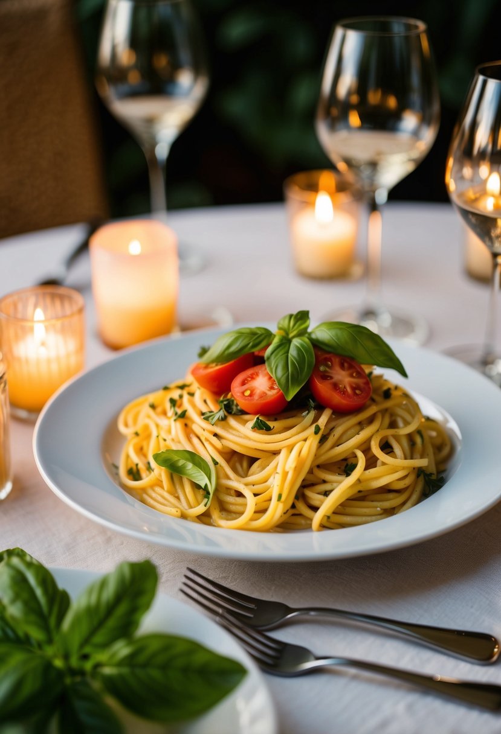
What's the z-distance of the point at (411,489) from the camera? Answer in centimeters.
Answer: About 64.4 cm
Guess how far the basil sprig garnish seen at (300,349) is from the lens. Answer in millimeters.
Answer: About 634 mm
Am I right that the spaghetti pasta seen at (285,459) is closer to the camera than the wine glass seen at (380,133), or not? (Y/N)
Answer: Y
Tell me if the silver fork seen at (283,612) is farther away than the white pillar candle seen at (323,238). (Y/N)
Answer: N
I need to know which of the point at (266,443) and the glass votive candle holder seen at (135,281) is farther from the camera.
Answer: The glass votive candle holder seen at (135,281)
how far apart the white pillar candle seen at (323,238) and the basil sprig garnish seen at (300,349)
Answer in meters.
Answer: About 0.288 m
